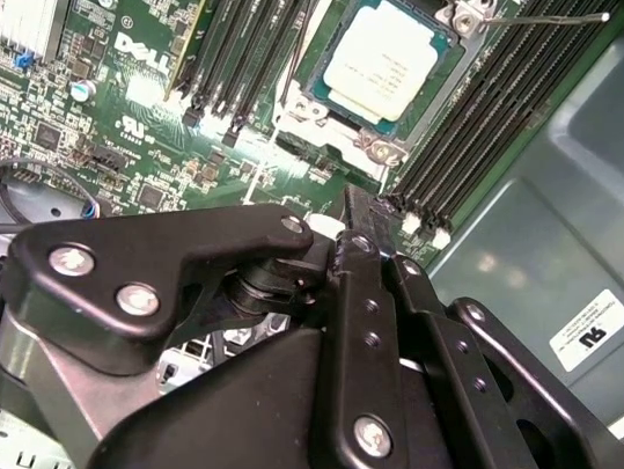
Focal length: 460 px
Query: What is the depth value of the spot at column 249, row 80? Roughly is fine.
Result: 22 cm.
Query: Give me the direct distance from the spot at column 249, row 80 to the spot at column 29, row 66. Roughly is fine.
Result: 11 cm.
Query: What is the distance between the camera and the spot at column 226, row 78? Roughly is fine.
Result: 22 cm.
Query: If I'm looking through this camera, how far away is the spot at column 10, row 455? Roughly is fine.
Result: 25 cm.
